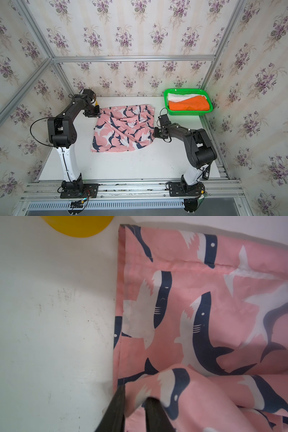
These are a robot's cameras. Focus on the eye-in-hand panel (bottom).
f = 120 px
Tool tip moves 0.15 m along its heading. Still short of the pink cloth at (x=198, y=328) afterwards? no
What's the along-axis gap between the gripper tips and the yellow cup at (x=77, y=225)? ~3.4 in
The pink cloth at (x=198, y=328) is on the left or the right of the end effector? right
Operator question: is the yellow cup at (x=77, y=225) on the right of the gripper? no
